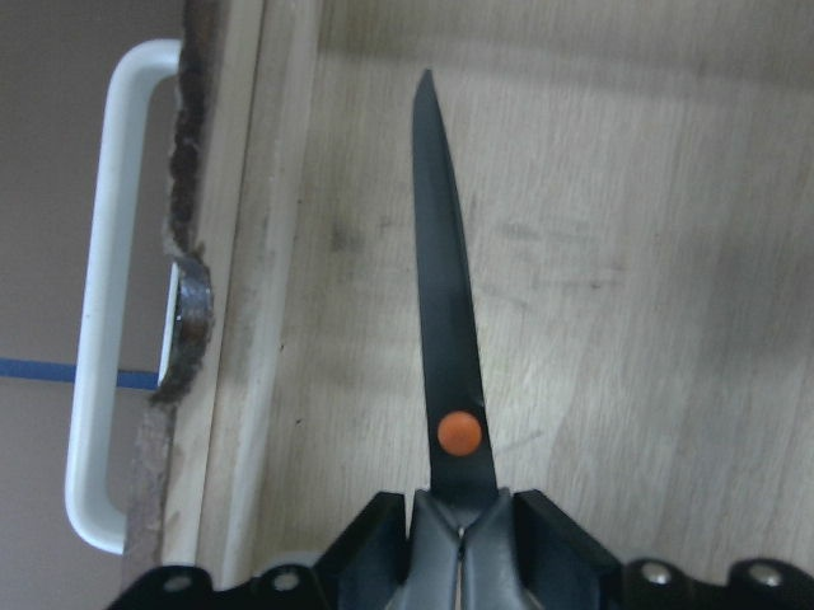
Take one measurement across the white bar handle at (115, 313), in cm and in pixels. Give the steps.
Real size ≈ 16.4 cm
Opposite edges: (89, 543), (146, 42)
Apparent size = √((146 - 89)² + (543 - 42)²) = 504 px
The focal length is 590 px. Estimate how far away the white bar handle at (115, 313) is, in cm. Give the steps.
Depth = focal length · real size / apparent size = 590 · 16.4 / 504 = 19.2 cm
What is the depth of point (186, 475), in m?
0.175
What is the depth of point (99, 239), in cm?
18.8
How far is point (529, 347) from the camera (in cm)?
22.5
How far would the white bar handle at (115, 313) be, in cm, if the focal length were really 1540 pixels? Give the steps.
Depth = focal length · real size / apparent size = 1540 · 16.4 / 504 = 50.1 cm
